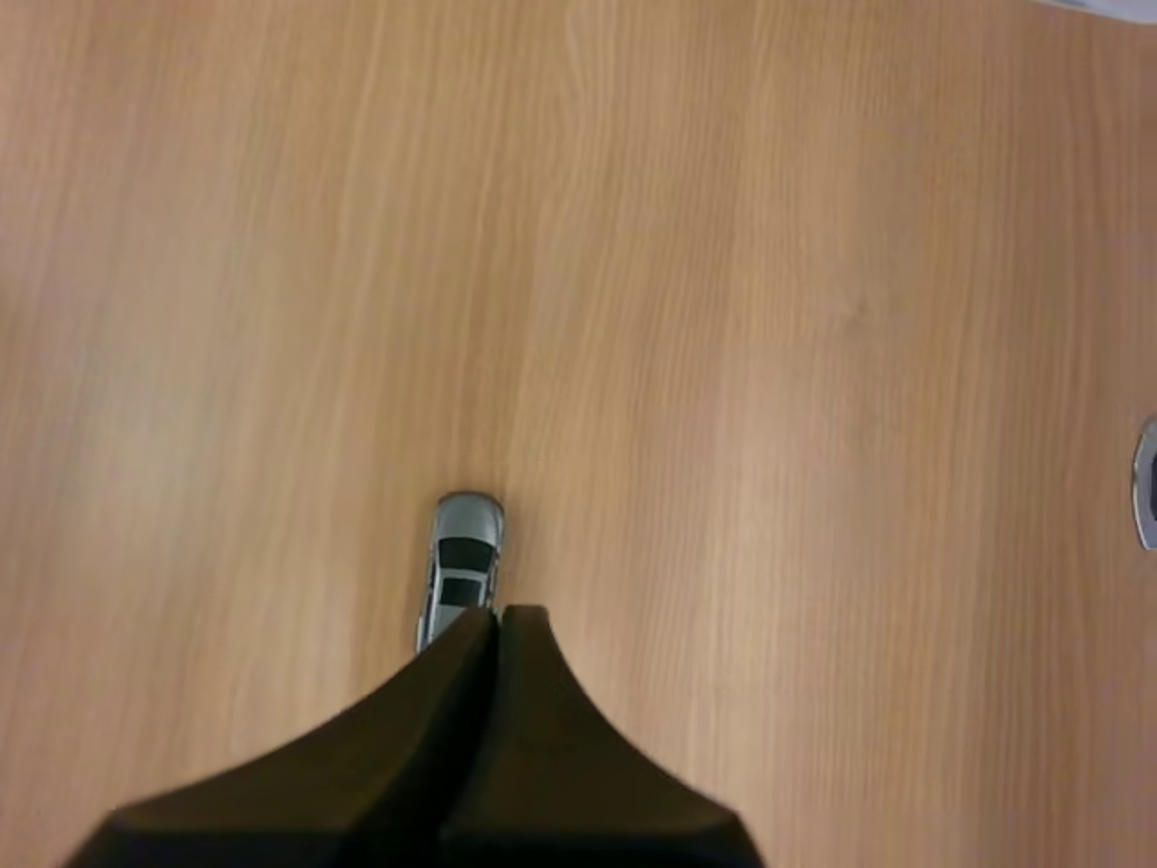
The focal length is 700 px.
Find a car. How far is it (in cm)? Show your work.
Location: (467, 528)
Edges: (427, 569), (495, 578)
Span in the image = sqrt((495 - 427)^2 + (578 - 569)^2) = 69 px
Actual span ≈ 2.5 cm
Depth = focal length * actual span / span in the image = 700 * 2.5 / 69 = 25.4 cm
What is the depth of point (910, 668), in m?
0.295
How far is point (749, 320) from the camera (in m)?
0.298
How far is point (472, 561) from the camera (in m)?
0.255
